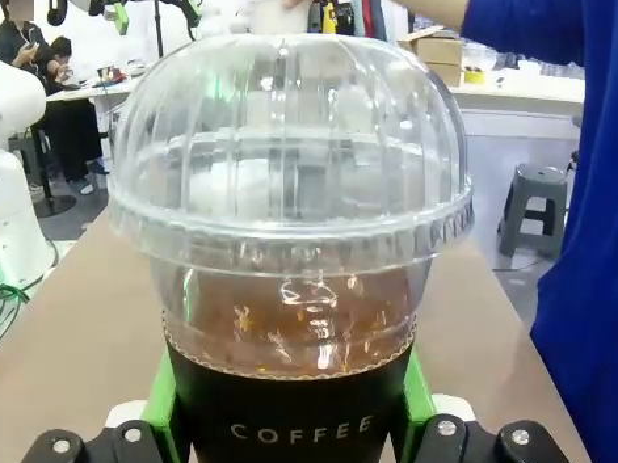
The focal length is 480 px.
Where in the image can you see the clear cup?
[290, 297]

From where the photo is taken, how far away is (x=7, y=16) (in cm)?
231.4

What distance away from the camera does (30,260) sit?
80.2 centimetres

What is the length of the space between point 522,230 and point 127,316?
2.318 meters

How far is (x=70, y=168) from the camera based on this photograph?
2.769 meters

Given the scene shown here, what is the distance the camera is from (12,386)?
0.403 m

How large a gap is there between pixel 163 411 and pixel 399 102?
3.59 inches

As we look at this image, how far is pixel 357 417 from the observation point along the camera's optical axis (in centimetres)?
10.7

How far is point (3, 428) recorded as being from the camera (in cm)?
35.2

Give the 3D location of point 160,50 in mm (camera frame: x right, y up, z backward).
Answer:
(-847, 1039, -2505)

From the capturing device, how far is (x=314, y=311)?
0.094 metres

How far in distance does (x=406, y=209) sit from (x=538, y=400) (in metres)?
0.383

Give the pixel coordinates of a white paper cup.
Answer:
(274, 12)

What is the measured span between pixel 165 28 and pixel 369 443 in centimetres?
275.2

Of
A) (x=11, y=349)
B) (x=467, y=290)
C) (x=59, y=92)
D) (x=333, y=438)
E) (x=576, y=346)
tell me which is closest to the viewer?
(x=333, y=438)

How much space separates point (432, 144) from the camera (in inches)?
3.77

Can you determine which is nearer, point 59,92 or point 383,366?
point 383,366

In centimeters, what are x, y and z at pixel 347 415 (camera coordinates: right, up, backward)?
(0.9, -4.2, -10.4)

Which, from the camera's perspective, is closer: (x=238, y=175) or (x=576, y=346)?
(x=238, y=175)
